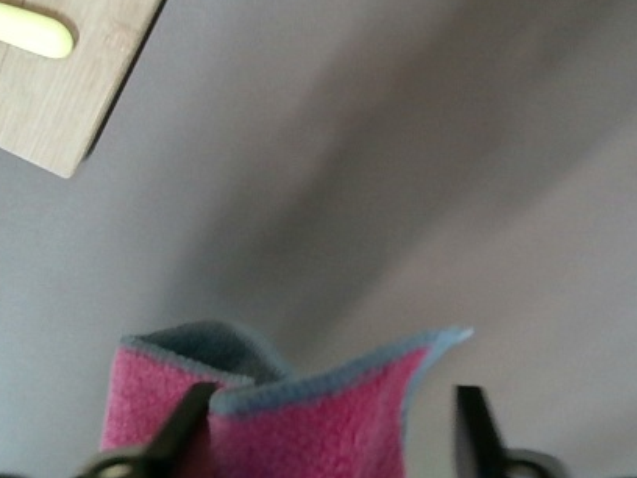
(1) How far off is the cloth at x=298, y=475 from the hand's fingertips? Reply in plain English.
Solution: Straight-line range from the fingertips to the cloth at x=298, y=475: 2.5 centimetres.
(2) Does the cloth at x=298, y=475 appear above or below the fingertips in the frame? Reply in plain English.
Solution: In the frame, the cloth at x=298, y=475 is below the fingertips.
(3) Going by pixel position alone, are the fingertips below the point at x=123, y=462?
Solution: No.
